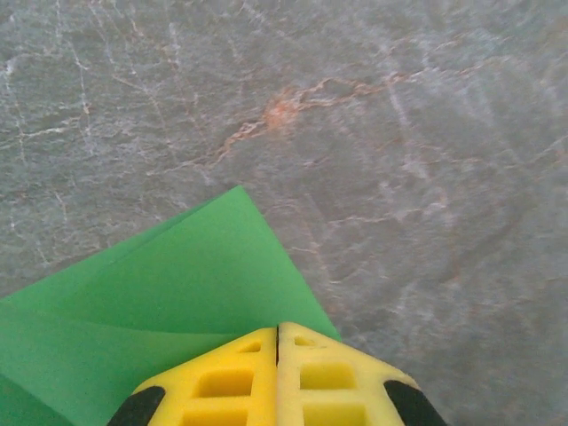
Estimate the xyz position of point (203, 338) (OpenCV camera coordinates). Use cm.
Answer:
(-1.9, 3.1, 8.7)

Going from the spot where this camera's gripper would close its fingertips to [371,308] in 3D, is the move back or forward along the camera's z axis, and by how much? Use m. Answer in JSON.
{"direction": "forward", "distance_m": 0.033}

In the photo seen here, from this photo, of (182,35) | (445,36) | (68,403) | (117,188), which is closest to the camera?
(68,403)

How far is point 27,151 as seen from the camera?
0.09m

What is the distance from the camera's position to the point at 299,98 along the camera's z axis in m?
0.14

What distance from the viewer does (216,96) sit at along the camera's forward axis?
0.12 m

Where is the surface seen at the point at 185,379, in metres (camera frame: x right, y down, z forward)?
(-0.018, 0.031, 0.065)

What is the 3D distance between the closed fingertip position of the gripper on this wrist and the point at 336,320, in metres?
0.03

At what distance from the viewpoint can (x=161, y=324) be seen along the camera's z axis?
0.08 m

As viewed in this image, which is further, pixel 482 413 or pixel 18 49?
pixel 482 413

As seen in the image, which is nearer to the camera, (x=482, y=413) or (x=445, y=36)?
(x=482, y=413)

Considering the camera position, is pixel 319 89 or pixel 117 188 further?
pixel 319 89

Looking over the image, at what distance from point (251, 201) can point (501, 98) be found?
17.5cm

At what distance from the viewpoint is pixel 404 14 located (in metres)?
0.18

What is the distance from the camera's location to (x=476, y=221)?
16.5cm

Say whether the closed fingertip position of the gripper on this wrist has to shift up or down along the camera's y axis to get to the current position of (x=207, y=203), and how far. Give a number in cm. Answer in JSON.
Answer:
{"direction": "up", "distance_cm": 3.8}

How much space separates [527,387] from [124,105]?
0.652ft

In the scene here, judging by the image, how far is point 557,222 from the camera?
198 mm

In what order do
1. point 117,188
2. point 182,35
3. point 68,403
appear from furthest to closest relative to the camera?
point 182,35 > point 117,188 > point 68,403

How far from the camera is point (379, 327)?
0.13 metres

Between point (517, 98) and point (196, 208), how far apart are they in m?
0.21

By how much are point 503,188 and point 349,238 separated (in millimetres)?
108

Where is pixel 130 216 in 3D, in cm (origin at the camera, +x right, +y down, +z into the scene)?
(-4.2, 0.1, 9.8)

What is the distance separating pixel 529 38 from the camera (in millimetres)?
236

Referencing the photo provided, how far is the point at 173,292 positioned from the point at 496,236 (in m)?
0.16

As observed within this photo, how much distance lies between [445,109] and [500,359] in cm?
12.0

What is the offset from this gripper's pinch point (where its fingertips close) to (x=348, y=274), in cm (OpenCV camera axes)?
(2.4, -1.3, 3.2)
